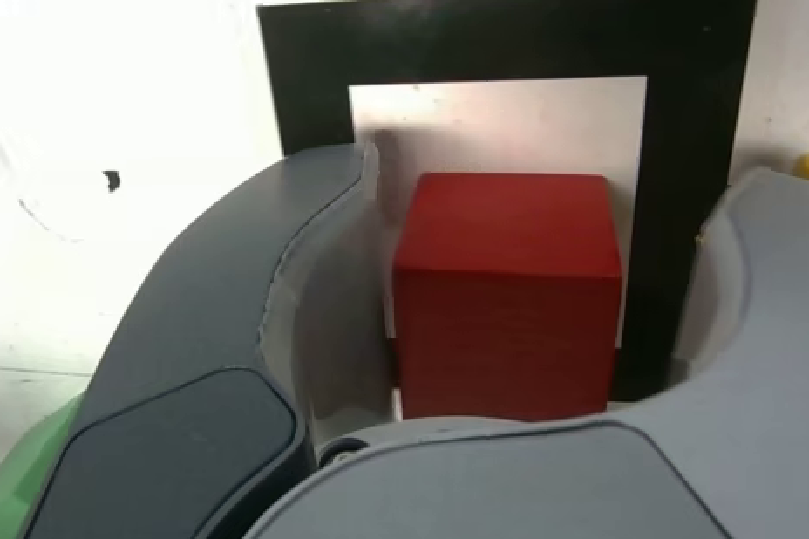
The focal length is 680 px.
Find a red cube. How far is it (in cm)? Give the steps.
Location: (508, 272)
Edge pixels: (394, 294), (619, 298)
Apparent span = sqrt((619 - 394)**2 + (298 - 294)**2) = 225 px
Physical span ~ 3.9 cm
Depth = focal length * physical span / apparent span = 680 * 3.9 / 225 = 11.8 cm
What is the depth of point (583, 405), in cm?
13.0
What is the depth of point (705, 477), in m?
0.056
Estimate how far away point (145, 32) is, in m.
0.153
